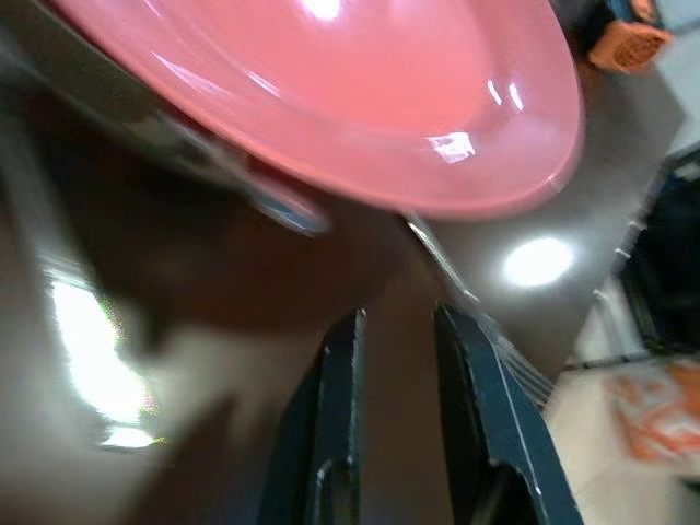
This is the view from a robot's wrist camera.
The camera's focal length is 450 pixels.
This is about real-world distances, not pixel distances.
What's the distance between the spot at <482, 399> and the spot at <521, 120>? 15.6 centimetres
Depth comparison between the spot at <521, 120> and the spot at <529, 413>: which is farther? the spot at <521, 120>
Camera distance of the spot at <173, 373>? 14.5 centimetres
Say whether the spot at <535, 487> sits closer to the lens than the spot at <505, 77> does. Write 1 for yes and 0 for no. 1
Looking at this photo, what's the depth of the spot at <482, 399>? 7.2 centimetres
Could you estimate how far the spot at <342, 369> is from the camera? 8.0 centimetres
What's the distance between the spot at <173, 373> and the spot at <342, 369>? 8.8 centimetres
